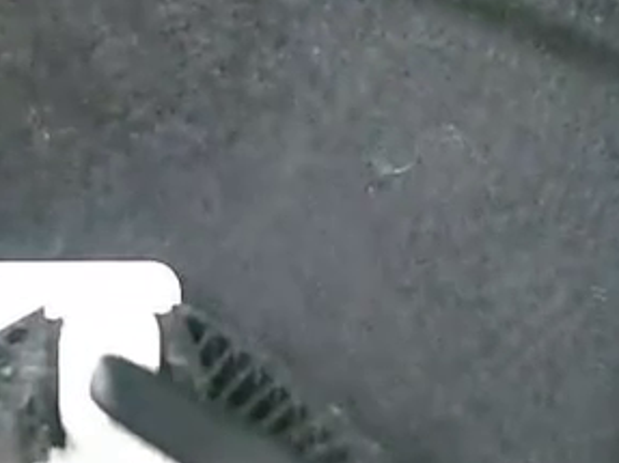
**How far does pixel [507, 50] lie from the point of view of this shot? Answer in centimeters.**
About 16 cm.

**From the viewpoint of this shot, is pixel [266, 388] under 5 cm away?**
no

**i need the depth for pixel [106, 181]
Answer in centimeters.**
Depth: 14 cm.

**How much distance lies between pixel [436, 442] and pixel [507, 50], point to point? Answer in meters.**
About 0.06 m.

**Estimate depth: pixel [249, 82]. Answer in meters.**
I'd estimate 0.15 m.

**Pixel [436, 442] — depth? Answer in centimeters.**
Somewhere near 15 cm.

